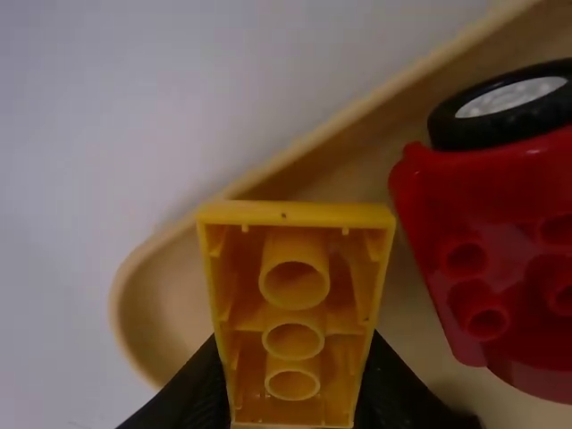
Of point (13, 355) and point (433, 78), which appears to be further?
point (13, 355)

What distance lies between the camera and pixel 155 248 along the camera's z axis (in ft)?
0.261

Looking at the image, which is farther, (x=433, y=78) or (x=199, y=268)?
(x=199, y=268)

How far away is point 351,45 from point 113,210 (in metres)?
0.072

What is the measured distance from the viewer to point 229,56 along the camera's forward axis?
75 mm

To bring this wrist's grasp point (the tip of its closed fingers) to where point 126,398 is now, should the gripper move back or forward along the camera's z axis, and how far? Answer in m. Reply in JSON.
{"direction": "forward", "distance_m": 0.034}

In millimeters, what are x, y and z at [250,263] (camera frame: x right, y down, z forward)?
(-9, 9, 71)

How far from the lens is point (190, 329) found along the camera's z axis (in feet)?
0.340

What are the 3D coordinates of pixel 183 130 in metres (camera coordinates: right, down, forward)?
(-0.026, -0.021, 0.083)

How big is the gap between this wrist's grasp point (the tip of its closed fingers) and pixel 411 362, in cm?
3.9

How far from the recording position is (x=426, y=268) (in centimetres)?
6.6

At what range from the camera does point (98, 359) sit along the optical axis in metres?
0.120

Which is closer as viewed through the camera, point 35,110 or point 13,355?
point 35,110

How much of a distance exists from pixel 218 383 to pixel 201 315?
0.034 meters

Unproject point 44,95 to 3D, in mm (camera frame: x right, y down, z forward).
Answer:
(-58, -29, 81)

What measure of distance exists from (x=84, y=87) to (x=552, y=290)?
0.346 ft

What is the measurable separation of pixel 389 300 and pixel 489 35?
0.067m

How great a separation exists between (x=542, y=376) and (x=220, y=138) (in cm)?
8.5

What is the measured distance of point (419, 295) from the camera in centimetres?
9.6

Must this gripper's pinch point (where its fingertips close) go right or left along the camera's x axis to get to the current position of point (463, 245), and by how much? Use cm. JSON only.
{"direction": "right", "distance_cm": 3.0}

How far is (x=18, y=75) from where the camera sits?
0.079 meters

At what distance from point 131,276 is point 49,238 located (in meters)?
0.034

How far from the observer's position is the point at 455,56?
0.061 metres

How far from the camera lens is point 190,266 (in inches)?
3.73

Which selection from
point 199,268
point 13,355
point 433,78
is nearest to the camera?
point 433,78

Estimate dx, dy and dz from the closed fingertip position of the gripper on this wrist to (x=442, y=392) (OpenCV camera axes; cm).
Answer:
(4.8, 2.2, 1.7)

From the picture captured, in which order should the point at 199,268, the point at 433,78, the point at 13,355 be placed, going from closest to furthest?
the point at 433,78 → the point at 199,268 → the point at 13,355
